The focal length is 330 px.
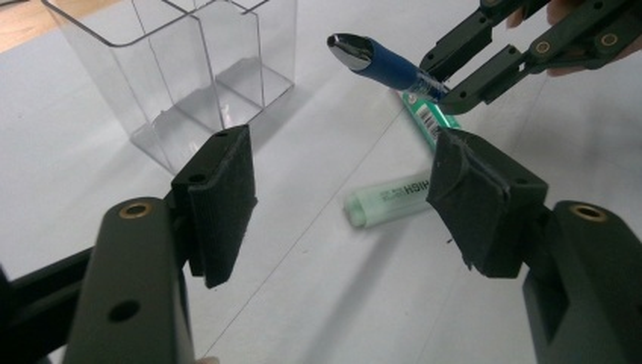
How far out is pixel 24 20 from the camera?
0.330 m

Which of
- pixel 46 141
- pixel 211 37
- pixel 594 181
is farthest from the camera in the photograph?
pixel 594 181

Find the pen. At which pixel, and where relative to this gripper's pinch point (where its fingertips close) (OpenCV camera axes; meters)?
(379, 64), offset (0.014, -0.034, 0.000)

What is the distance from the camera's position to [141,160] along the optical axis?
22.8cm

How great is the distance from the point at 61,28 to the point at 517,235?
0.213 m

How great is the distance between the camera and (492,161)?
8.6 centimetres

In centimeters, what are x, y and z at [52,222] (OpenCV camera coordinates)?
(-16.4, 2.4, 19.8)

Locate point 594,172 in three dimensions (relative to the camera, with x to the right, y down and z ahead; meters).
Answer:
(0.216, -0.008, 0.257)

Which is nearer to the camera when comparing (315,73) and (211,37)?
(211,37)

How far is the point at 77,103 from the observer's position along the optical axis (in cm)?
25.1

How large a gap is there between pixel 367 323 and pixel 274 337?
5.1 centimetres

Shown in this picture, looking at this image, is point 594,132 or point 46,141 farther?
point 594,132

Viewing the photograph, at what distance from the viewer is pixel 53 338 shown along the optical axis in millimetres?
64

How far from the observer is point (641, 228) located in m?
0.233

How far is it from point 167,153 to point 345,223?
4.75 inches

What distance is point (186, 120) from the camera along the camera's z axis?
19.7 centimetres

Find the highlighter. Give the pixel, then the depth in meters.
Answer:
[389,196], 0.210 meters

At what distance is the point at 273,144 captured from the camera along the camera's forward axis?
0.245 meters

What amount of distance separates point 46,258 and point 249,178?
16.0 centimetres
